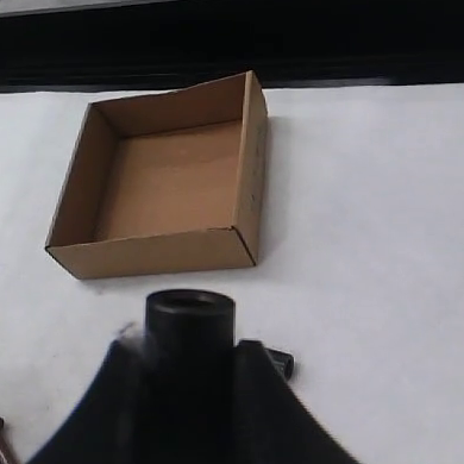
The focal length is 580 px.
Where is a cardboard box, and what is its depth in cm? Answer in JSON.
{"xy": [155, 252], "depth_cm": 40.2}
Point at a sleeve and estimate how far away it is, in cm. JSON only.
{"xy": [188, 403], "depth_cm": 10.5}
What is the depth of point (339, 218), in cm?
40.1
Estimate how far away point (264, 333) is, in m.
0.373
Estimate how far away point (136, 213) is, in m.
0.471
